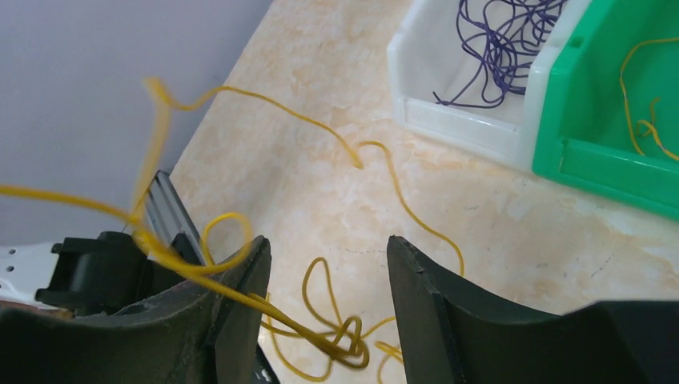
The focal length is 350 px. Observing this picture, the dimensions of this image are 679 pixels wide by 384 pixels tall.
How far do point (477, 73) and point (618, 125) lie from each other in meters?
0.111

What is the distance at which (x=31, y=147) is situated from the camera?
0.543 meters

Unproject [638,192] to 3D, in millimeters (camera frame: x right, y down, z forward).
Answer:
(151, -1, 173)

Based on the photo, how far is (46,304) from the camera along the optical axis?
329mm

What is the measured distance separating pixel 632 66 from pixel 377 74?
0.220 meters

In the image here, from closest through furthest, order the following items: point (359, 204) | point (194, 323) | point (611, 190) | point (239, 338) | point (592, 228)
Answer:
1. point (194, 323)
2. point (239, 338)
3. point (611, 190)
4. point (592, 228)
5. point (359, 204)

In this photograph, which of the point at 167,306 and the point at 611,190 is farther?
the point at 611,190

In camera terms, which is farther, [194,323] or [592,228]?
[592,228]

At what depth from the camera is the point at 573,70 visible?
0.170 metres

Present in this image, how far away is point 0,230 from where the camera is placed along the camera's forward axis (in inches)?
22.36

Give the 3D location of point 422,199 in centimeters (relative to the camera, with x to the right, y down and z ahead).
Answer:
(6.9, 0.4, 29.0)

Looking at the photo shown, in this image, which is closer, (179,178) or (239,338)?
(239,338)

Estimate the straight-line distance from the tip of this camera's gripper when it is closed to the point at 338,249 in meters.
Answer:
0.184

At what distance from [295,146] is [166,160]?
377 mm

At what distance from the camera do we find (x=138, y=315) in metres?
0.067

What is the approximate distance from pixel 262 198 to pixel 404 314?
34.4 cm

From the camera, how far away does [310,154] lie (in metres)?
0.402

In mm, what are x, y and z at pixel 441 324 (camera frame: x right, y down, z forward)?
(22, 28, 75)

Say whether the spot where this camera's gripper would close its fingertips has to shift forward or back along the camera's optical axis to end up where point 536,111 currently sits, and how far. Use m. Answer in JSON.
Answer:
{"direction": "forward", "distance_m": 0.043}

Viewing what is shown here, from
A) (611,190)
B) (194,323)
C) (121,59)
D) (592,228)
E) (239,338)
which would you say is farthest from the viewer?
(121,59)

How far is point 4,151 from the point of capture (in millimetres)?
527

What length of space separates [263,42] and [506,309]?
593 mm

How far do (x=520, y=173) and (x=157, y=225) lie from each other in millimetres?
570

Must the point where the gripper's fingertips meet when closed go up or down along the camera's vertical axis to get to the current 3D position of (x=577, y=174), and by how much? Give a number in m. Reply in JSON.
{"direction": "up", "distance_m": 0.031}

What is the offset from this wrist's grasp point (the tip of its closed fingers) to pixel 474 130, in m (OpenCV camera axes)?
(0.096, -0.064, 0.086)

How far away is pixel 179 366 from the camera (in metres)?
0.061

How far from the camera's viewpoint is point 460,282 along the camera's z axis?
0.092m
